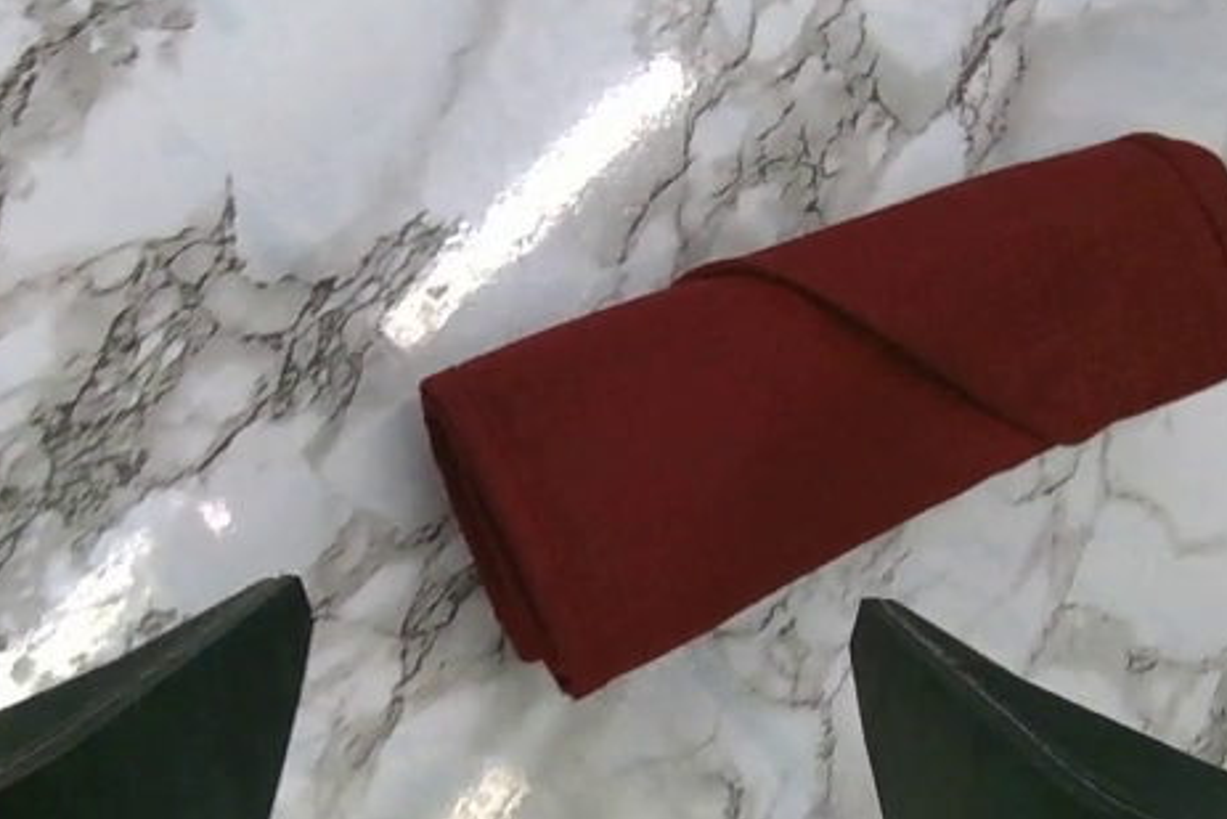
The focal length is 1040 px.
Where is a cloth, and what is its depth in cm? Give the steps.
Pixel: (674, 451)
Edge pixels: (795, 240), (924, 507)
Size in pixels = √((924 − 795)² + (507 − 240)²) = 297 px
Actual size ≈ 8.1 cm
Depth = focal length × actual size ÷ size in pixels = 1040 × 8.1 ÷ 297 = 28.4 cm
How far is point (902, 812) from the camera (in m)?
0.12
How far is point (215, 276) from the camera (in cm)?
26.0
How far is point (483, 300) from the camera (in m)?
0.28
